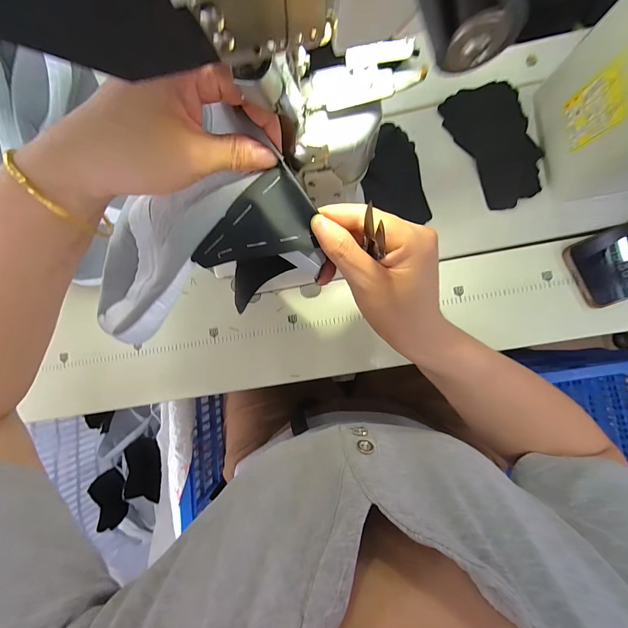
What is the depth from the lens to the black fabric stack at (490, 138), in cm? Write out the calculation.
Edges: (469, 89), (530, 198)
True size across the line of sight ≈ 14.1 cm
Size in pixels = √((530 - 469)² + (198 - 89)²) = 125 px
Focal length ≈ 310 px
Distance from the camera = focal length · true size / size in pixels = 310 · 14.1 / 125 = 35.0 cm
